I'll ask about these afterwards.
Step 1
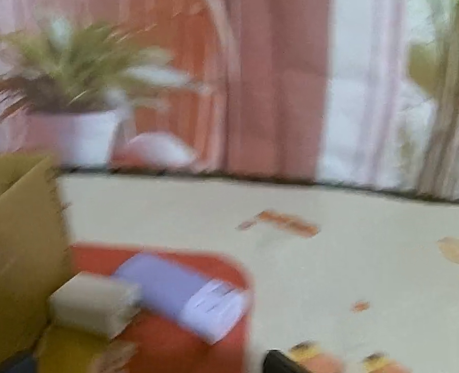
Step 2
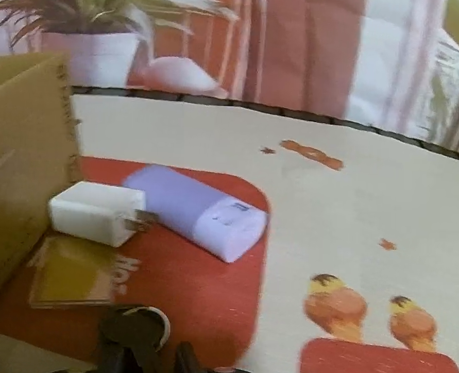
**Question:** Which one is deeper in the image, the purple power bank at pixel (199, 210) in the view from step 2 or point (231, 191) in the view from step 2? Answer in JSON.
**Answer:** {"result": "point (231, 191) in the view from step 2"}

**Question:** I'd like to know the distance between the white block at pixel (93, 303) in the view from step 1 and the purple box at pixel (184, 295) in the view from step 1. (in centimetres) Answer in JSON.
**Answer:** {"result_cm": 5.8}

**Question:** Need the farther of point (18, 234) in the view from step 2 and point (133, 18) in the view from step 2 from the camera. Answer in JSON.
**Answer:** {"result": "point (133, 18) in the view from step 2"}

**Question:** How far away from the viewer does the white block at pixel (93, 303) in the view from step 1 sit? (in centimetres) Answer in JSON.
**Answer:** {"result_cm": 21.9}

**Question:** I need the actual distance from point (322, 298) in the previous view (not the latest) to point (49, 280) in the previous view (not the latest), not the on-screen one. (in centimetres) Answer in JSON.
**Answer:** {"result_cm": 19.6}

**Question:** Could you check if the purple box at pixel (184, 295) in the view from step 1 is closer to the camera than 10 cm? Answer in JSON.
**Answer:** {"result": false}

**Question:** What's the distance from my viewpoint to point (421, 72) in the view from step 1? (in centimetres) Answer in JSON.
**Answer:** {"result_cm": 41.5}

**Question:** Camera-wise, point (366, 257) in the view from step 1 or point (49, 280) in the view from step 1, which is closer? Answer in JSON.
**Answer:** {"result": "point (49, 280) in the view from step 1"}

